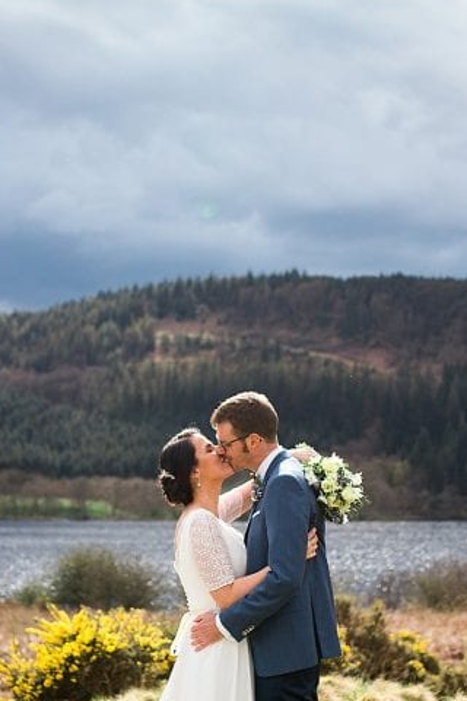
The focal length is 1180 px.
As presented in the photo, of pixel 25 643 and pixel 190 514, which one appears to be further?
pixel 25 643

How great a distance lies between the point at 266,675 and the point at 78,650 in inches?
335

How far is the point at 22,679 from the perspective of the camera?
47.8 ft

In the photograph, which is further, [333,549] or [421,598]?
[333,549]

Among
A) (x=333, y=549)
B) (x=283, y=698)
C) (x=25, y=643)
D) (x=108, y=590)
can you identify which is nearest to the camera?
(x=283, y=698)

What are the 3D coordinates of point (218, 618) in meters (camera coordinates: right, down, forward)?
(-0.08, 1.40, 6.08)

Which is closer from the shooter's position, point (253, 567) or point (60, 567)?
point (253, 567)

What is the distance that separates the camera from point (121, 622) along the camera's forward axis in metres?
15.6

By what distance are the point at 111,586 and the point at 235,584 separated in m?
26.3

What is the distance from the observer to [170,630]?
16893 mm

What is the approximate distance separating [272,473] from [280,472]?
3.2 inches

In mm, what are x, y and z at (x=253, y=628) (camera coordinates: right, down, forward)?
(104, 1477, 6187)

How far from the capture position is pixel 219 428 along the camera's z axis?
245 inches

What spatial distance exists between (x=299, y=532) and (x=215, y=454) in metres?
0.64

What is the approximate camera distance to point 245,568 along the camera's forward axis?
638 centimetres

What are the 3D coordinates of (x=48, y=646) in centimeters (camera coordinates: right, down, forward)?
(-232, 373, 1464)

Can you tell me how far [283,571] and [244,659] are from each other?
0.64 m

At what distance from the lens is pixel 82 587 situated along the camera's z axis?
1261 inches

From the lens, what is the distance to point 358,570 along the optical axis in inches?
1773

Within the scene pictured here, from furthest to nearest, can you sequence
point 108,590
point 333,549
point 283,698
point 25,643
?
point 333,549, point 108,590, point 25,643, point 283,698

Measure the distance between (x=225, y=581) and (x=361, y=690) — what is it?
8.18m

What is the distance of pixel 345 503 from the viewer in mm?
6372

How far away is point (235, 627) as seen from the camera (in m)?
6.02
